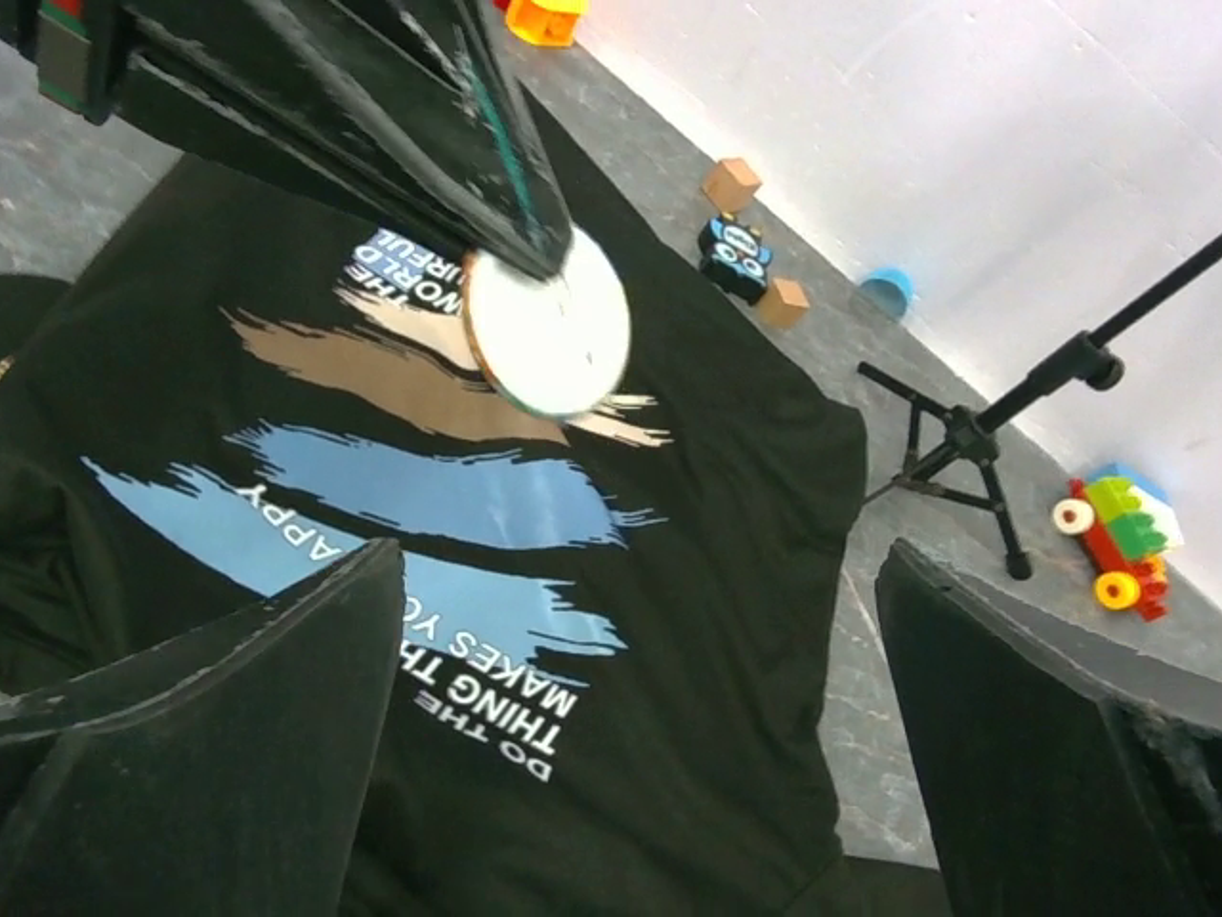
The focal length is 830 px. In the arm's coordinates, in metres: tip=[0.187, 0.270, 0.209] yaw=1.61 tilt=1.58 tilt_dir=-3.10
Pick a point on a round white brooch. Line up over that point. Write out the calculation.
Round white brooch: pixel (550, 335)
Where the gripper would land: (372, 825)
Error right in the picture ≈ -0.022 m (measured parallel to the ground, though from here the point appears right of the landing spot)
Error up in the picture ≈ 0.044 m
Picture right, in the arm's axes = (cos(yaw), sin(yaw)) = (cos(1.61), sin(1.61)) = (-0.039, 0.999)
Picture up, in the arm's axes = (-sin(yaw), cos(yaw)) = (-0.999, -0.039)
Move = error right × picture right + error up × picture up = -0.022 × (-0.039, 0.999) + 0.044 × (-0.999, -0.039) = (-0.043, -0.024) m
New position = tip + move = (0.187, 0.270) + (-0.043, -0.024) = (0.144, 0.246) m
Distance to move = √((-0.043)² + (-0.024)²) = 0.049 m
Lined up before the move (within 0.02 m)? 0.049 ≥ 0.02, so no
